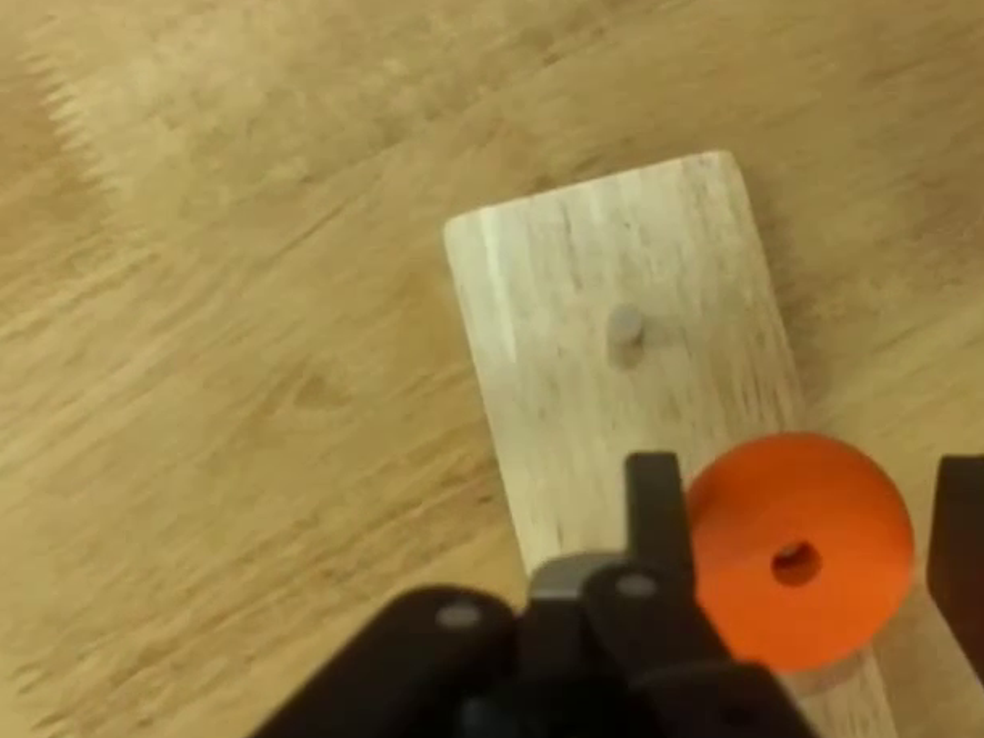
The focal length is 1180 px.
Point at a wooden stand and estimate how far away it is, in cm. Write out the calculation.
Pixel: (590, 276)
Endpoints: (482, 396), (779, 317)
Span in pixels = √((779 − 482)² + (396 − 317)²) = 307 px
Physical span ≈ 5.4 cm
Distance = focal length × physical span / span in pixels = 1180 × 5.4 / 307 = 20.8 cm
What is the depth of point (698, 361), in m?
0.206
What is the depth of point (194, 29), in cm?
22.1
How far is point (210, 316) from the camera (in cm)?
21.6
